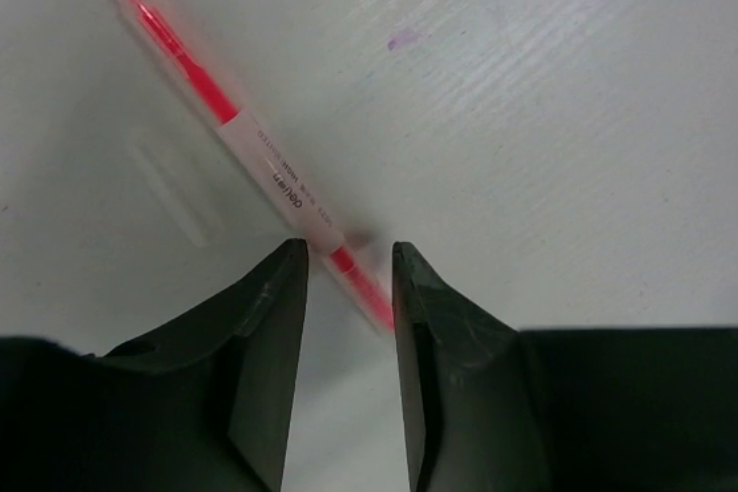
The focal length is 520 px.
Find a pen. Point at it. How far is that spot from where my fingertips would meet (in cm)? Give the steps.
Where the fingertips would meet: pixel (347, 250), depth ≈ 14.9 cm
Pen: pixel (247, 138), depth ≈ 13.5 cm
Ahead = object depth - fingertip depth = 13.5 - 14.9 = -1.4 cm
Right of the fingertips ≈ -2.5 cm
Down from the fingertips ≈ -3.0 cm
Straight-line distance = √(ahead² + right² + down²) = √((-1.4)² + (-2.5)² + (-3.0)²) = 4.1 cm
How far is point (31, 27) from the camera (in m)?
0.117
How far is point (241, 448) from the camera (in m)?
0.073
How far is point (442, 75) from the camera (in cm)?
14.2
